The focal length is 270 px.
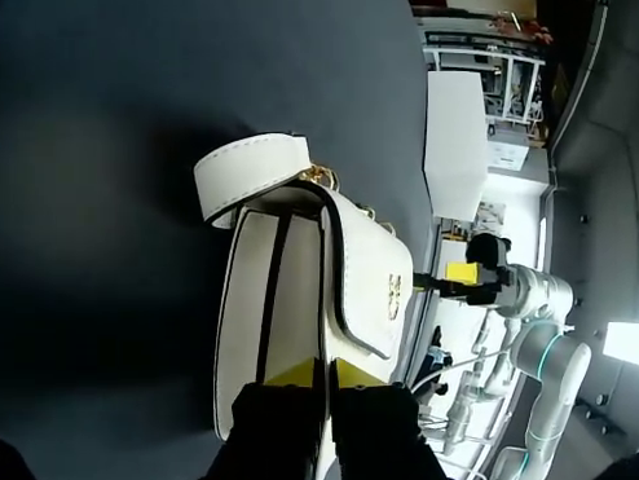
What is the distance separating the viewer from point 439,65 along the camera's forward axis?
249.9cm

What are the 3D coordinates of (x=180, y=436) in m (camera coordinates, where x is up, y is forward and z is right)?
(-0.099, 0.100, -0.073)

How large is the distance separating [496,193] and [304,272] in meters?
6.065

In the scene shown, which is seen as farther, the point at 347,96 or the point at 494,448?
the point at 494,448

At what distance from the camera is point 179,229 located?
103 mm

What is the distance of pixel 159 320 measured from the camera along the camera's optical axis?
0.096 metres

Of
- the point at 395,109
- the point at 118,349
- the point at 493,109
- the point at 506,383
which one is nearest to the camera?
the point at 118,349

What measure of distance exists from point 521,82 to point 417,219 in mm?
3802

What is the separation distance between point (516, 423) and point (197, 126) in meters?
5.647

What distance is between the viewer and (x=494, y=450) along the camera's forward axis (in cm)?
312.5

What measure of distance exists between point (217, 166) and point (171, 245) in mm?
39

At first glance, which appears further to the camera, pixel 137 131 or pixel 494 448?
pixel 494 448

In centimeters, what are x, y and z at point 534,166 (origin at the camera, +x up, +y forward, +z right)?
(151.0, 386.2, 403.3)

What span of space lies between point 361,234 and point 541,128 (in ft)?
16.714

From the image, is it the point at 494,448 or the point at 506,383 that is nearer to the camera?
the point at 506,383

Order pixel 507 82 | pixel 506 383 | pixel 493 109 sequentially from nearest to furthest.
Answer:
pixel 506 383 → pixel 507 82 → pixel 493 109

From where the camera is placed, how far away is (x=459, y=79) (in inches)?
22.72

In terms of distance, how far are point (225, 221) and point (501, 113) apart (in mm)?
4436

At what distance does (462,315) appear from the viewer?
14.530 ft

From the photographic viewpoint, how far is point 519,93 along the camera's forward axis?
2664mm

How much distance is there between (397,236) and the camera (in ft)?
1.416

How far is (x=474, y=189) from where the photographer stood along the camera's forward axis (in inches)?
21.85

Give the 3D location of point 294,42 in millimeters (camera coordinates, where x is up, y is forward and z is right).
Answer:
(131, 146, -17)
